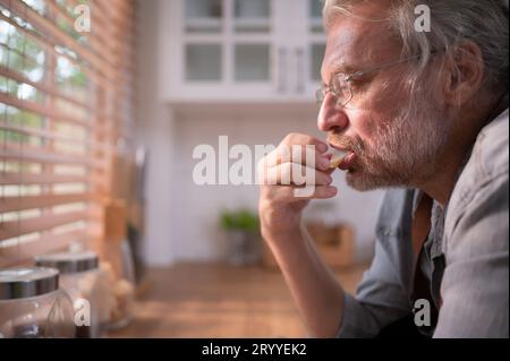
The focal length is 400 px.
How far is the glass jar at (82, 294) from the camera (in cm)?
67.6
